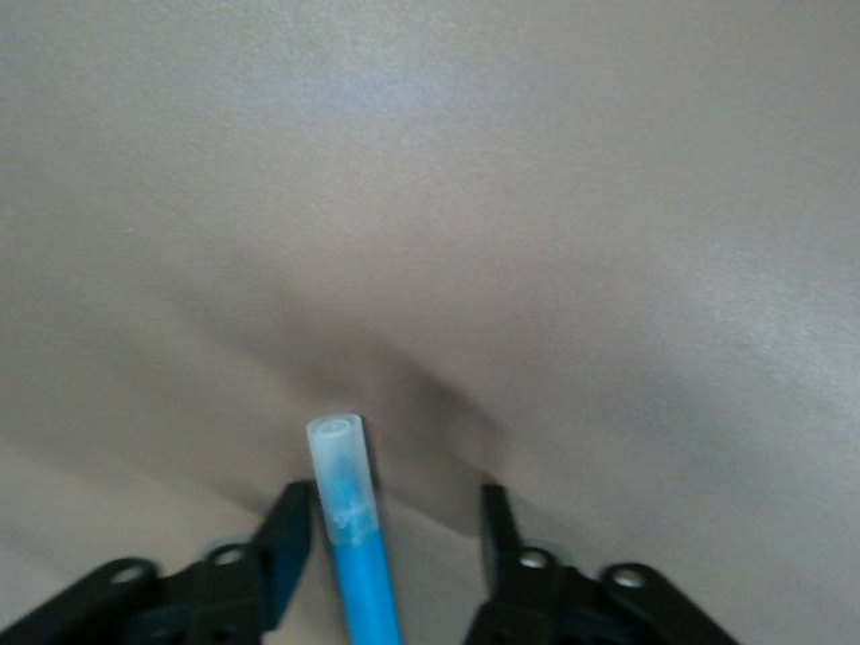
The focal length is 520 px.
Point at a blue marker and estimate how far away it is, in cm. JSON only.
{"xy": [339, 450], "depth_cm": 14.4}
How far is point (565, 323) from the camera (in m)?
0.144
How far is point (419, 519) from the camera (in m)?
0.160
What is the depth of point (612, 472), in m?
0.153
